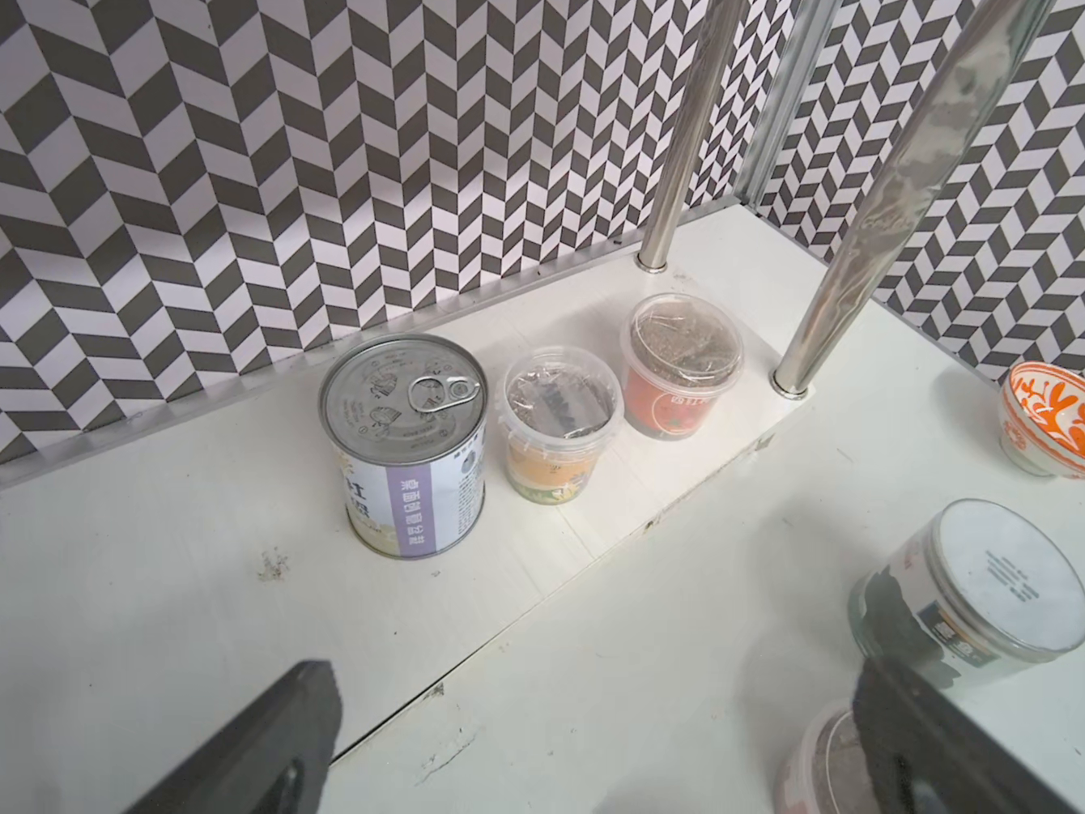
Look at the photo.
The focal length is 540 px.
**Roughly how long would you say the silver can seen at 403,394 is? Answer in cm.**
10.6

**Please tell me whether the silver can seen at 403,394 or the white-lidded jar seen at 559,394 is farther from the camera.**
white-lidded jar

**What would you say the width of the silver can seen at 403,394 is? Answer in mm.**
62

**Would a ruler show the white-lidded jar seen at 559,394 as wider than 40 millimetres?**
Yep.

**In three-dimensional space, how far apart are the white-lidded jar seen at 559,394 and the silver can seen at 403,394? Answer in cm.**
8.3

